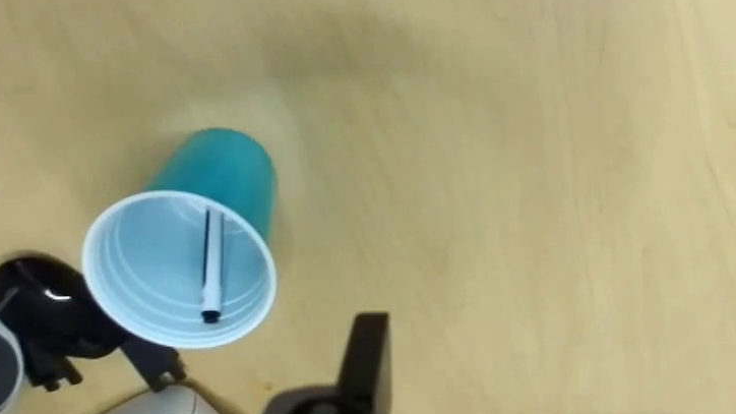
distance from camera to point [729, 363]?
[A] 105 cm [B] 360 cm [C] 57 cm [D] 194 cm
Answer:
C
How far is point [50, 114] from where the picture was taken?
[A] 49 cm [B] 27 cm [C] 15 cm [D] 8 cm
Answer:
A
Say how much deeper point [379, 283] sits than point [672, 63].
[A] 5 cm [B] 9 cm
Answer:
B
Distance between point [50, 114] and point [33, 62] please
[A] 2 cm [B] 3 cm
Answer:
B
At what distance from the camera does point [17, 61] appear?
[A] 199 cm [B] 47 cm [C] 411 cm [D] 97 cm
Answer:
B
